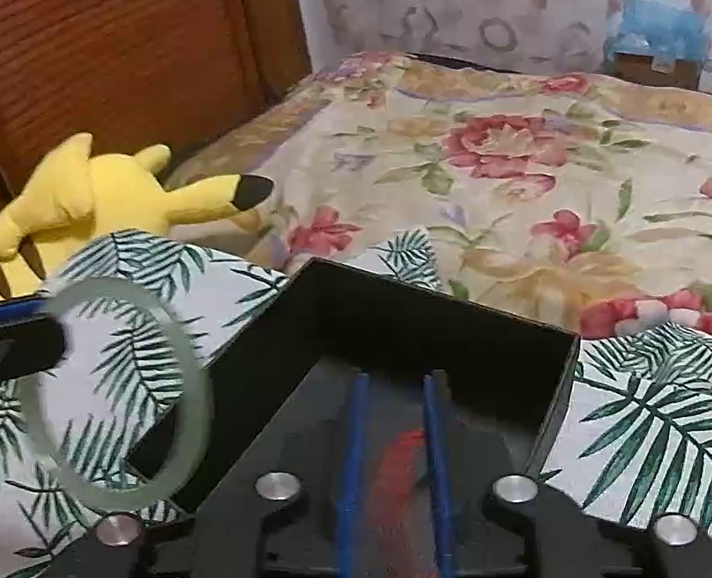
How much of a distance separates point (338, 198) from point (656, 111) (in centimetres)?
73.9

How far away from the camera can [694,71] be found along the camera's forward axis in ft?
4.350

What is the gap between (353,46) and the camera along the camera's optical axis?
214.3 cm

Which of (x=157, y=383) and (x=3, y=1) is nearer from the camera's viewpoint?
(x=157, y=383)

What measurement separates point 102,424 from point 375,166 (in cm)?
80.3

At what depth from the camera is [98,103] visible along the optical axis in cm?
91.6

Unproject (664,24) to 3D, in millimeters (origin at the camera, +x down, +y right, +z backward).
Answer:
(-899, 1045, -1376)

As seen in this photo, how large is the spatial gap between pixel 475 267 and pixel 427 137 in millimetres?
456

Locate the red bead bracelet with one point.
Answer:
(412, 510)

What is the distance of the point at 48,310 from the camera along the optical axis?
0.144 meters

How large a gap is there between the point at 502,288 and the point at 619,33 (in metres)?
1.445

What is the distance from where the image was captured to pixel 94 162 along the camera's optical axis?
25.82 inches

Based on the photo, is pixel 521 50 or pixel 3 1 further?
pixel 521 50

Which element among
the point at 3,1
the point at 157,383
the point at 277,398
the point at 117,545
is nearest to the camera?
the point at 117,545

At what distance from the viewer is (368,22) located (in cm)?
202.4

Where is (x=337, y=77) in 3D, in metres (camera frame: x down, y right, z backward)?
(-0.551, -0.056, -1.283)

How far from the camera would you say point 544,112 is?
3.427 feet

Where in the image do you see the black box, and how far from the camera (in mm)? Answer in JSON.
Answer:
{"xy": [441, 341], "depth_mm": 217}

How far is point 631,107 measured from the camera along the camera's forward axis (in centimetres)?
99.2
